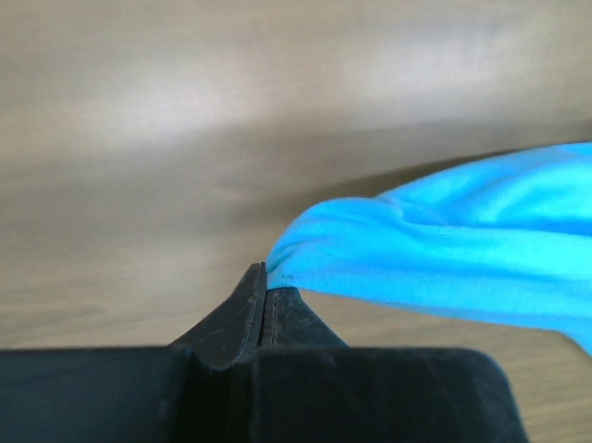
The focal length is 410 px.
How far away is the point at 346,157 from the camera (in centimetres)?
24.1

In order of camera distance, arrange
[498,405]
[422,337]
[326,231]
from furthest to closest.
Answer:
1. [422,337]
2. [326,231]
3. [498,405]

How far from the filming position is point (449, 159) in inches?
9.68

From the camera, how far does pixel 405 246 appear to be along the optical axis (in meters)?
0.226

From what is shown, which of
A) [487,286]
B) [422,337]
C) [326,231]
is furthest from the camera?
[422,337]

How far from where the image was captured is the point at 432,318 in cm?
26.7

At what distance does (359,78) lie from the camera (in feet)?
0.762

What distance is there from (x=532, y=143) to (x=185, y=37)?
8.36 inches

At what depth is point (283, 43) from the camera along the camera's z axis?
0.225 m

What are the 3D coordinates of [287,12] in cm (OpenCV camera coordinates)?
(-0.5, -11.4, 22.2)

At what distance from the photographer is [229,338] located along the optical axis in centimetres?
7.9

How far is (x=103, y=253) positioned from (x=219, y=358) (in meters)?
0.204

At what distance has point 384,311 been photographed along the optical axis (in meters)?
0.263

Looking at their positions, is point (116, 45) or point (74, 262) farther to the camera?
point (74, 262)

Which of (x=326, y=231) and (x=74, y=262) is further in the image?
(x=74, y=262)

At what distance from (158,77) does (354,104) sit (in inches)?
4.38

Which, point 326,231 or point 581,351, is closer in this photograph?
point 326,231

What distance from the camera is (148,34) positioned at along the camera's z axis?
0.219m

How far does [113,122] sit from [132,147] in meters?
0.017

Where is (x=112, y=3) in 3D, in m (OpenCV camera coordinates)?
(-0.098, -0.117, 0.215)

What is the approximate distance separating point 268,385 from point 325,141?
216 mm

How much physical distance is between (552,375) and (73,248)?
0.330 metres

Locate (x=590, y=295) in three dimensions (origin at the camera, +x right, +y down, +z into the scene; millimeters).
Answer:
(181, 46, 250)
